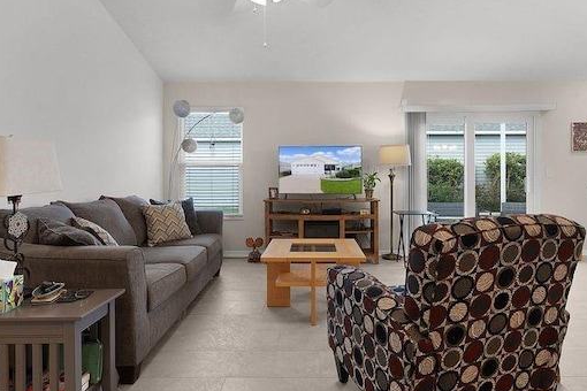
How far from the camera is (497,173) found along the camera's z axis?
545 cm

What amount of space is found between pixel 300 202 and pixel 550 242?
12.8 ft

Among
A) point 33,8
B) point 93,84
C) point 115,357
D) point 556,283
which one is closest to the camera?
point 556,283

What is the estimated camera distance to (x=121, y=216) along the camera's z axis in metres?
3.52

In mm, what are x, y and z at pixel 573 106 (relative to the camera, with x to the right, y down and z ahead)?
(3798, -1208, 5213)

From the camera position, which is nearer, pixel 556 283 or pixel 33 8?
pixel 556 283

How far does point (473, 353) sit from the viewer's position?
55.7 inches

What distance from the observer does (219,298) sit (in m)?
3.61

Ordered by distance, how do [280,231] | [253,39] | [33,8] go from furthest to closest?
1. [280,231]
2. [253,39]
3. [33,8]

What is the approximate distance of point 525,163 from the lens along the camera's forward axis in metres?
5.43

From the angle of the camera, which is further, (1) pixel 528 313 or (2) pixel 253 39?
(2) pixel 253 39

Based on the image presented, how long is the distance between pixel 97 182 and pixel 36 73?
114 cm

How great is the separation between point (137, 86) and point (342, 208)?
114 inches

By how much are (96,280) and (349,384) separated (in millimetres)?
1371

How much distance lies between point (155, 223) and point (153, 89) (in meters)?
2.09

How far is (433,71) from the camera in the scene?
16.4 ft

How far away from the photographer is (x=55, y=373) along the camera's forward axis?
5.26 feet

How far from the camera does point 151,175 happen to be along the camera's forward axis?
5096 millimetres

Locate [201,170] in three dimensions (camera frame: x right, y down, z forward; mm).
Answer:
(-1265, -346, 5566)

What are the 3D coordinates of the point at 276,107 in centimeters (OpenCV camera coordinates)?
(-22, -120, 539)

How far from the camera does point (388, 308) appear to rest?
4.85 ft

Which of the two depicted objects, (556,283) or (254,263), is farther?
(254,263)

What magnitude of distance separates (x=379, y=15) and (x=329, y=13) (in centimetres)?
50
